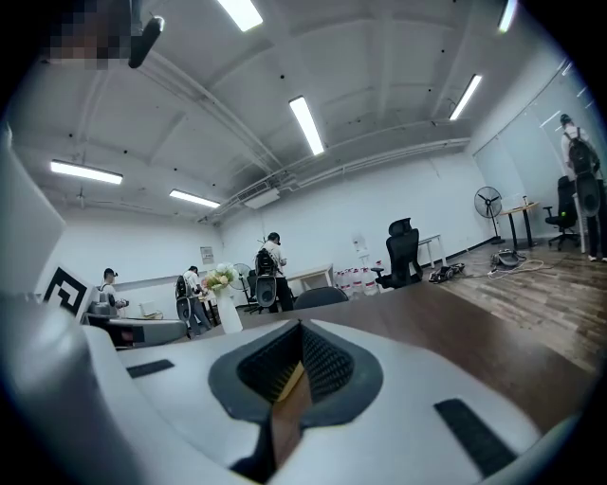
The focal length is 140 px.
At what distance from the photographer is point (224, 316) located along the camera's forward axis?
591 mm

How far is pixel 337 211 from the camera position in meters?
3.24

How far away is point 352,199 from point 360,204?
227mm

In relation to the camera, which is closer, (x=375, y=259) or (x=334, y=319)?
(x=334, y=319)

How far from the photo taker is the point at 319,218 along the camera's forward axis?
3378 millimetres

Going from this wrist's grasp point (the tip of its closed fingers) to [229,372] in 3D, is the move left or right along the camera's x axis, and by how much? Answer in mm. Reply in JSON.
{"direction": "left", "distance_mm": 27}

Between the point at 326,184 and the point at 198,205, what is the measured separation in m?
3.31

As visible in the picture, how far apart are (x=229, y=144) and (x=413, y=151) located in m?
3.77

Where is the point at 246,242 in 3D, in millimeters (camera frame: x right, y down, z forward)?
(-1680, -163, 4064)

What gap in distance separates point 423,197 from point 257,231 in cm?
429.2

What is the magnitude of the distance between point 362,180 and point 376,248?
1628mm

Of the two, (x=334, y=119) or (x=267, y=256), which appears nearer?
(x=267, y=256)

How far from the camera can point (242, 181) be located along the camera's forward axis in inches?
126.92

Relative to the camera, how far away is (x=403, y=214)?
9.001 feet

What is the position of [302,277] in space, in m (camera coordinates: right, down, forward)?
(-0.020, 0.532, 2.630)

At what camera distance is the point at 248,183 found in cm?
339.6

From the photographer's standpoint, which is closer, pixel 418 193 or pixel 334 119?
pixel 334 119

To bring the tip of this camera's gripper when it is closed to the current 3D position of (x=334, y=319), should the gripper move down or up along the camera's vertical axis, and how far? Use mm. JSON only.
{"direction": "down", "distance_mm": 224}

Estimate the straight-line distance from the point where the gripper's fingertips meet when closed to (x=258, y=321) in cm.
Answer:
73.2

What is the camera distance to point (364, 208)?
303.3cm

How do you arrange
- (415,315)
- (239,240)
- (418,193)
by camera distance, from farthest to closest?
(239,240), (418,193), (415,315)

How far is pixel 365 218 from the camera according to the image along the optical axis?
9.904ft

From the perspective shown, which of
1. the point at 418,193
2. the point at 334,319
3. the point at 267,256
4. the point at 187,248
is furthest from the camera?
the point at 187,248

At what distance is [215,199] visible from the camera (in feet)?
10.66

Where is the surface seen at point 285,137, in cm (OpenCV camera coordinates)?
(-34.6, -223.3, 246.1)

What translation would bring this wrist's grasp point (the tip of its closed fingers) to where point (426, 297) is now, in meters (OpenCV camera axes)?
(0.446, 0.123, 0.298)

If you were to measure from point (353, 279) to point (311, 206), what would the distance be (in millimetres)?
1983
